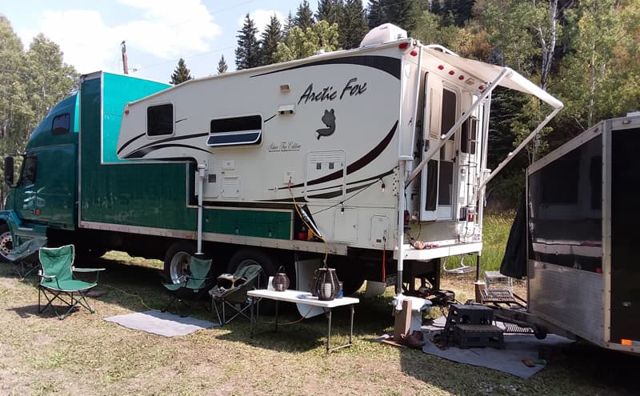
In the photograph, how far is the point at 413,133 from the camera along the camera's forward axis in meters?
5.31

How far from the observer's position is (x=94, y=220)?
8688 mm

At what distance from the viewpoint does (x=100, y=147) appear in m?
8.52

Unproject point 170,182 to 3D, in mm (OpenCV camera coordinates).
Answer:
(-2277, -232, 7395)

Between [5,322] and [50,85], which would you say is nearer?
[5,322]

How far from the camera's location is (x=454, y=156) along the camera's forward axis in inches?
248

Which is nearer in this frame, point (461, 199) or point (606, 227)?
point (606, 227)

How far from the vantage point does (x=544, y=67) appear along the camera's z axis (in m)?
22.3

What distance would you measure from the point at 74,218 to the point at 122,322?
383 cm

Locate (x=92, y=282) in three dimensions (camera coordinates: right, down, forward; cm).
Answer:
(-422, 156, 899)

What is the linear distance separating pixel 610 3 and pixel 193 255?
70.5 feet

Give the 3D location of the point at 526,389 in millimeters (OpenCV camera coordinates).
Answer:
(1765, 1638, 4152)

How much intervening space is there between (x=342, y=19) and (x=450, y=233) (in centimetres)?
3632

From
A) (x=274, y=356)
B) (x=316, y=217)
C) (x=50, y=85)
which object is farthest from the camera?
(x=50, y=85)

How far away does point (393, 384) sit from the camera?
13.9ft

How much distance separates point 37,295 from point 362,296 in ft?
16.5

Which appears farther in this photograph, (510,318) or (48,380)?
(510,318)

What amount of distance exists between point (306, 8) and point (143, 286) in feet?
138

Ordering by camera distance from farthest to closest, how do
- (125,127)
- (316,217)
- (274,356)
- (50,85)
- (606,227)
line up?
(50,85) → (125,127) → (316,217) → (274,356) → (606,227)

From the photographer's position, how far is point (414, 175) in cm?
524

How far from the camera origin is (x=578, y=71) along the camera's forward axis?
859 inches

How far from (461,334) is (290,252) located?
233 centimetres

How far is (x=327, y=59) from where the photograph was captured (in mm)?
5828
